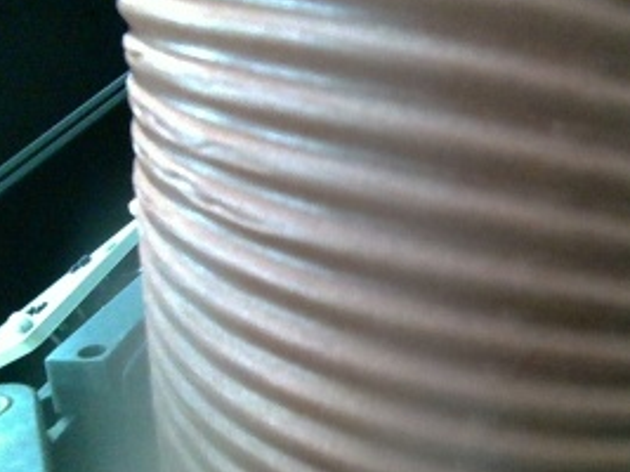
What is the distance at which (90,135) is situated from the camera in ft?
3.959

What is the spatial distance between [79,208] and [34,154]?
0.461 feet

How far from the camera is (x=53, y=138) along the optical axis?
1.165 metres

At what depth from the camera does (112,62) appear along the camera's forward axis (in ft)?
4.014

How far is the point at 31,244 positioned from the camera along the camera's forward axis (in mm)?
1159

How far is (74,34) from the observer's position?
1178 mm

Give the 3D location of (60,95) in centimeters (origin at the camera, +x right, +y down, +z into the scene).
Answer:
(-54.4, -30.2, 117.5)

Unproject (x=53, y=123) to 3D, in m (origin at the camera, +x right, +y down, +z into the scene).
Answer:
(-0.557, -0.240, 1.170)

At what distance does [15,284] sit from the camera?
3.740 ft

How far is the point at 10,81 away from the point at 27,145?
12.9 centimetres

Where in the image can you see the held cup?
(463, 258)

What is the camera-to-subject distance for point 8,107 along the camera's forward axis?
1.123 meters

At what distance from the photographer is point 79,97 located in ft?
3.914

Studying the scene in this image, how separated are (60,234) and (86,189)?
11.3cm
